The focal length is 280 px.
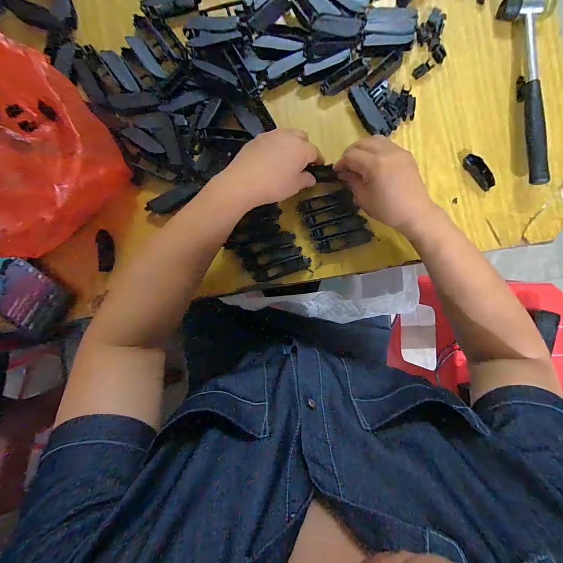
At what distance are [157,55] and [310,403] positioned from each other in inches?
17.88

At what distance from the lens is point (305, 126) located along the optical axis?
0.375 meters

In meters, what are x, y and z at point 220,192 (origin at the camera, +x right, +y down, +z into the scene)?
(-0.062, -0.092, 0.297)

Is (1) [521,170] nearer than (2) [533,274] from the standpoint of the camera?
Yes

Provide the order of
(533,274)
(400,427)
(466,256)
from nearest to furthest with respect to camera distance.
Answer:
(400,427)
(466,256)
(533,274)

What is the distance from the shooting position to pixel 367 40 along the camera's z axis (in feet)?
1.203

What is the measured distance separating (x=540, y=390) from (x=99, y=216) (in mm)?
501

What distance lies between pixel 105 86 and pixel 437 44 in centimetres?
43.2

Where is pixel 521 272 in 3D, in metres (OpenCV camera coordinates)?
(0.956, -0.035, 1.081)

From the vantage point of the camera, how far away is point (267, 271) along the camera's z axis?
35.7 cm

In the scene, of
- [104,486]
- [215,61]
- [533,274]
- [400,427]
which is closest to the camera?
[104,486]

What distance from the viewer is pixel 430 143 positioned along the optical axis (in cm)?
37.1

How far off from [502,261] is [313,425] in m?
1.197

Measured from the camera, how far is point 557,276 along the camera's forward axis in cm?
107.8

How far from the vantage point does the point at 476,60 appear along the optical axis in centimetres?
37.3

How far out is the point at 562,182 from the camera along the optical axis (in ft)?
1.196

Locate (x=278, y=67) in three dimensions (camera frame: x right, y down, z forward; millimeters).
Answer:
(-3, -276, 370)

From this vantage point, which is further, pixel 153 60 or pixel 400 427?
pixel 153 60

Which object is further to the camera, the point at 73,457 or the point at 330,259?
the point at 330,259

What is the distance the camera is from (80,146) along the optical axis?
0.305 metres

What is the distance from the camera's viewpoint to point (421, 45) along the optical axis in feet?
1.220

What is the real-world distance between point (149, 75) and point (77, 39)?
11.0 centimetres

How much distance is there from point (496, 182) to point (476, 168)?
0.032 meters
